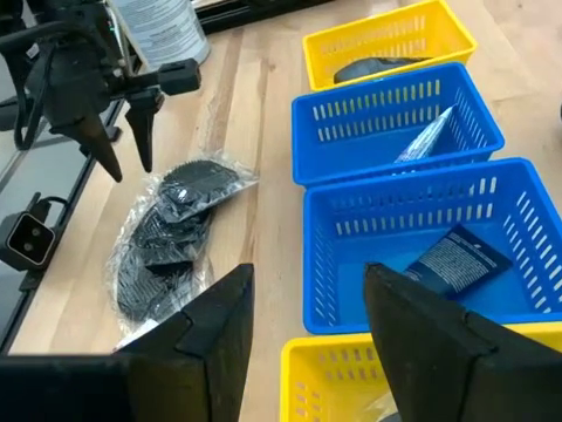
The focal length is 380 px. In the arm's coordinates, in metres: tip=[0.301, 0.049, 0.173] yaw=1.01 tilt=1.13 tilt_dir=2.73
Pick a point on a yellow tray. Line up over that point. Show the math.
Yellow tray: pixel (416, 31)
Where the gripper would land: below the image
Offset right in the image ≈ 0.121 m
Offset up in the image ≈ 0.375 m
Image right, in the arm's axes = (cos(yaw), sin(yaw)) = (cos(1.01), sin(1.01)) = (0.532, 0.847)
Image up, in the arm's axes = (-sin(yaw), cos(yaw)) = (-0.847, 0.532)
Move = offset right × image right + offset up × image up = 0.121 × (0.532, 0.847) + 0.375 × (-0.847, 0.532) = (-0.253, 0.302) m
Goal = tip + move = (0.301, 0.049) + (-0.253, 0.302) = (0.048, 0.351) m
Length of the move = √((-0.253)² + 0.302²) = 0.394 m
Lined up already (within 0.02 m)? 0.394 ≥ 0.02, so no
